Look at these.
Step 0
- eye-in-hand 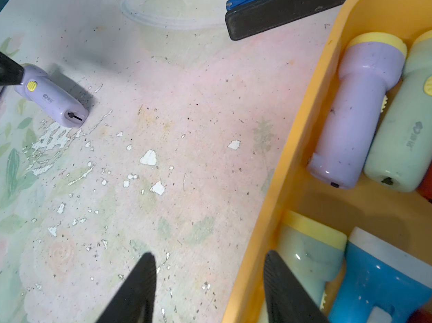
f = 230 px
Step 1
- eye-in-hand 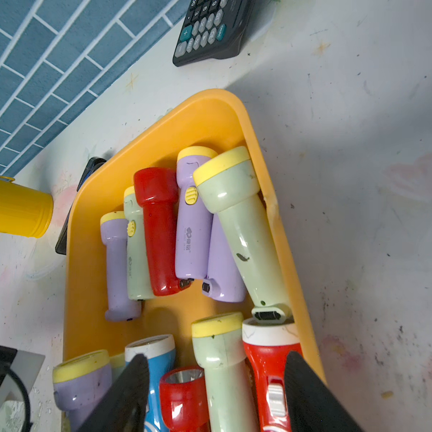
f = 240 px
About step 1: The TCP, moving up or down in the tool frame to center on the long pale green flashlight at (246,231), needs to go 0.4cm up.
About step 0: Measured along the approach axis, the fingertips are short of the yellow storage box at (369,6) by 14.5cm.
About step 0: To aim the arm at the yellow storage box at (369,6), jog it 13.1cm right and 8.8cm up.
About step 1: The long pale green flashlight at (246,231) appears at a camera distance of 17.8cm.
